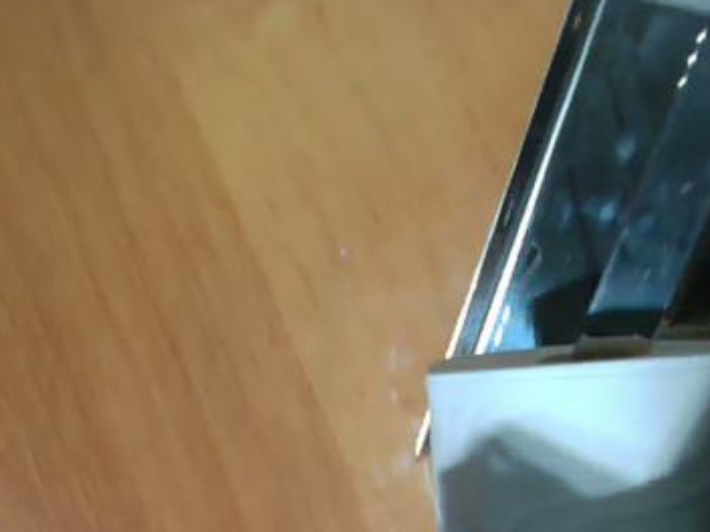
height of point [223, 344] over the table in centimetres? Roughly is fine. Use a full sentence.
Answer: Measured up from the table, point [223, 344] is at 0 cm.
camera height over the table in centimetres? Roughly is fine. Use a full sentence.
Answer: The lens's height over the table is 31 cm.
